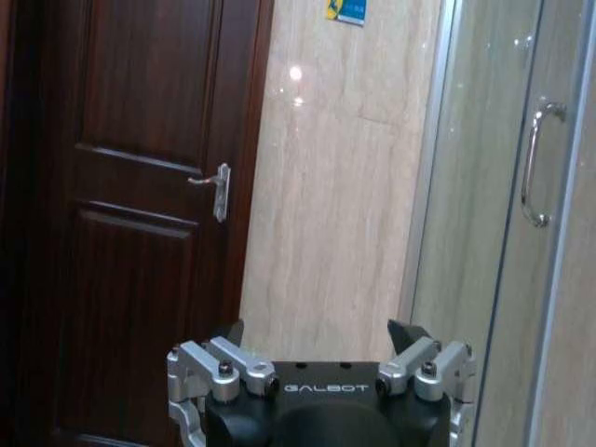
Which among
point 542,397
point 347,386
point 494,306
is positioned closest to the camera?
point 347,386

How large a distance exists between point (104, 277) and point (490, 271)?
1156 mm

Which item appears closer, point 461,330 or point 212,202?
point 461,330

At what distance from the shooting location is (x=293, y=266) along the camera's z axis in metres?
0.929

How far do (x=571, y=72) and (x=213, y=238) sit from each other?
36.99 inches

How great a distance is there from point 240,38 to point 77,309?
89.6 cm

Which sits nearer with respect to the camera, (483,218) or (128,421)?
(483,218)

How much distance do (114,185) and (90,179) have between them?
0.079 m

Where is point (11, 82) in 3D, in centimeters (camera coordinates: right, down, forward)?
(-85.9, -33.1, 88.5)

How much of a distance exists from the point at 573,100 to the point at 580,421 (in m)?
0.380

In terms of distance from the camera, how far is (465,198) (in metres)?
0.780

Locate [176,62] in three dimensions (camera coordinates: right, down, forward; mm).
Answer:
(-414, -418, 991)

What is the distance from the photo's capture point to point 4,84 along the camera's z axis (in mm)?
870

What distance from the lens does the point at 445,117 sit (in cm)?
88.6

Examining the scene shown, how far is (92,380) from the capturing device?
3.472 ft

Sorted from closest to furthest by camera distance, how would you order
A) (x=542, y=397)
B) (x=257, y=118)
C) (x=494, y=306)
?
(x=542, y=397)
(x=494, y=306)
(x=257, y=118)

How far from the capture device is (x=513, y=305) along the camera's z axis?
573mm

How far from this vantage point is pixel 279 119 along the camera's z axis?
2.970 ft

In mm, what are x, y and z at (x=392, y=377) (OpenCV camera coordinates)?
(37, 45, 123)

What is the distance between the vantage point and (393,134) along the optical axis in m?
0.903

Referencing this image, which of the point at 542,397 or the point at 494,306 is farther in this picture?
the point at 494,306

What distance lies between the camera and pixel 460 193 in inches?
31.73

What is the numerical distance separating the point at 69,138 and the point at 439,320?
1.243 meters
